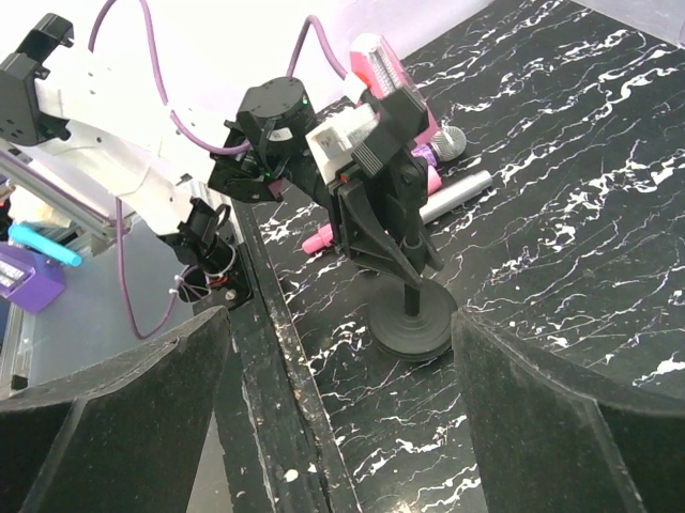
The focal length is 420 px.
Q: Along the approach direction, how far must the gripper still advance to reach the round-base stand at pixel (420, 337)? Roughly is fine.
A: 17 cm
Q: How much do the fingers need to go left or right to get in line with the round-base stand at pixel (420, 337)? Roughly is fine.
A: right by 9 cm
